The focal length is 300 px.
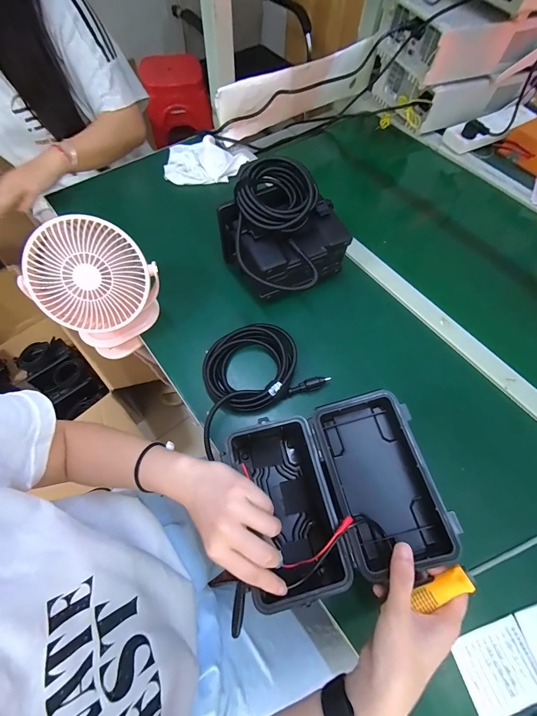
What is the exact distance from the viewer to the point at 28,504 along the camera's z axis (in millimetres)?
264

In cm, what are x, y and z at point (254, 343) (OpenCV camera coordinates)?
(-2.1, -2.2, 47.2)

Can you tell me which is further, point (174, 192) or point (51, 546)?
point (174, 192)

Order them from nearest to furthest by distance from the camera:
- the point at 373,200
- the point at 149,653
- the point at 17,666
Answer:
the point at 17,666 < the point at 149,653 < the point at 373,200

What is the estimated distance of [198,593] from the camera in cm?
43.7

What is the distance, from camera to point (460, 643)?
0.339 metres

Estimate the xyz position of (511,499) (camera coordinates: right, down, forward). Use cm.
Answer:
(34.5, 20.2, 43.1)

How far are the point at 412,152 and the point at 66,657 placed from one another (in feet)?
3.608

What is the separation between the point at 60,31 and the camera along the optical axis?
594 millimetres

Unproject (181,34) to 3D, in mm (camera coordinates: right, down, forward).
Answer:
(-424, -1581, 1483)

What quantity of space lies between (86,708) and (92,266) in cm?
42.6

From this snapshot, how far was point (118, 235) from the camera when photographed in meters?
0.400

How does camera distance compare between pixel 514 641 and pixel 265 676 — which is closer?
pixel 514 641

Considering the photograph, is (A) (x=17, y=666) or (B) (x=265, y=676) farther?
(B) (x=265, y=676)

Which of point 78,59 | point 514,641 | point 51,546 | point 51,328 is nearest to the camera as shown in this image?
point 51,546

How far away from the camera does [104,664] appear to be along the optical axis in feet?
0.808

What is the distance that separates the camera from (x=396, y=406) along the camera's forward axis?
0.347 m

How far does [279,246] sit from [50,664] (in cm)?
48.6

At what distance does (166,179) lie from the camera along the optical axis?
654 mm

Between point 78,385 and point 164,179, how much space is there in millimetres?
773

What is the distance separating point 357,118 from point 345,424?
0.902 meters

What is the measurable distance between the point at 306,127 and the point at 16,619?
1.071 m

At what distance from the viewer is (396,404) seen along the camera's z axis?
13.69 inches
